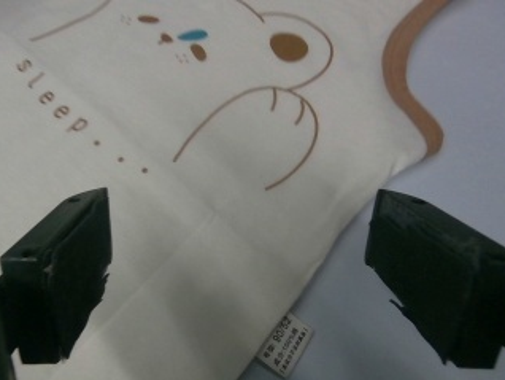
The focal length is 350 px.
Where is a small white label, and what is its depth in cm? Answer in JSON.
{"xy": [280, 352], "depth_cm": 11.8}
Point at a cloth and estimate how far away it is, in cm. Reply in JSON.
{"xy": [210, 107], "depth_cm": 16.9}
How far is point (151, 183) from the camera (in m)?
0.150
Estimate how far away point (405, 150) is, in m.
0.154
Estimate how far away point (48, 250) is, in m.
0.067
